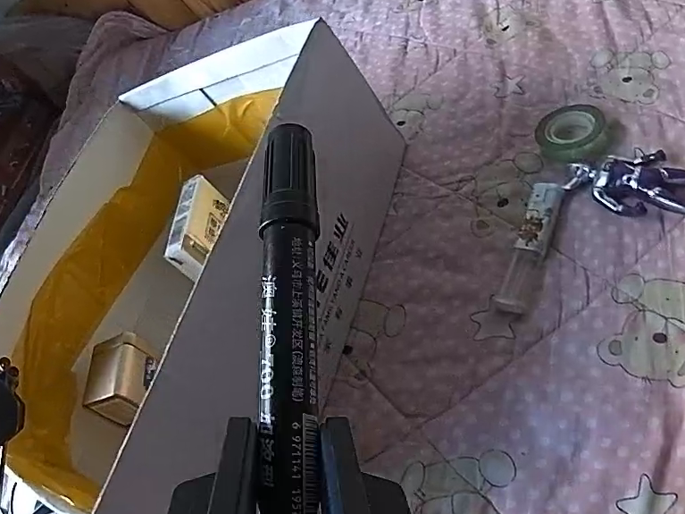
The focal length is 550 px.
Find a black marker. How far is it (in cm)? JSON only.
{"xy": [286, 330], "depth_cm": 12.6}
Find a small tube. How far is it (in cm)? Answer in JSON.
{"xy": [531, 245], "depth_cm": 27.3}
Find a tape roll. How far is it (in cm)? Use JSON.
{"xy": [576, 129], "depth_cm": 29.0}
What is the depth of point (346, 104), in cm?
32.0
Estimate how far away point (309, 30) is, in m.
0.31
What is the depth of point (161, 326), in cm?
44.0
